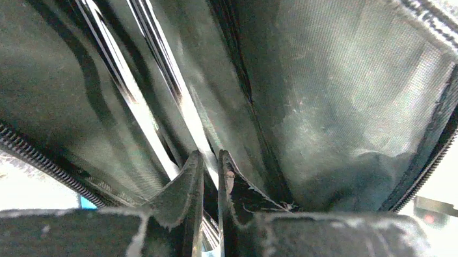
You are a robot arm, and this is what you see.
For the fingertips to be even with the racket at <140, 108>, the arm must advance 25 mm.
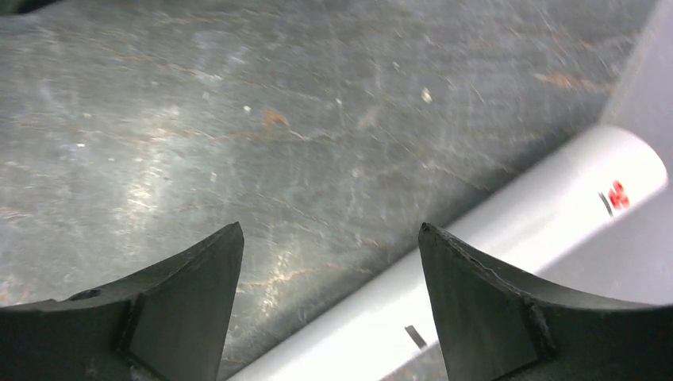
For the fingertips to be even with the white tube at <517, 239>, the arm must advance 48 mm.
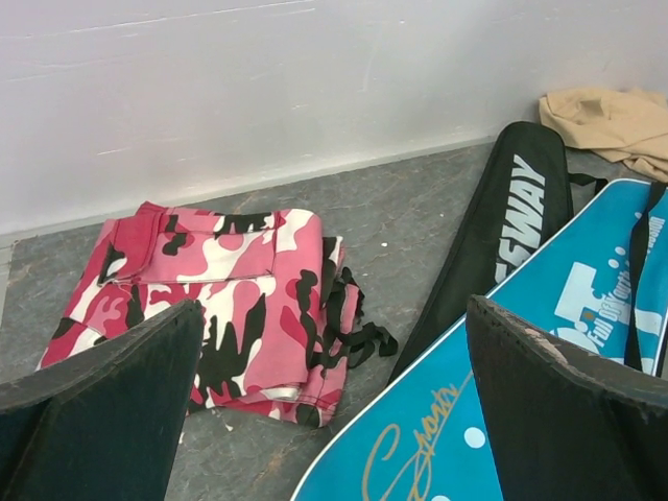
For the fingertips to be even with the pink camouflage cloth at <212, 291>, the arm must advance 200 mm.
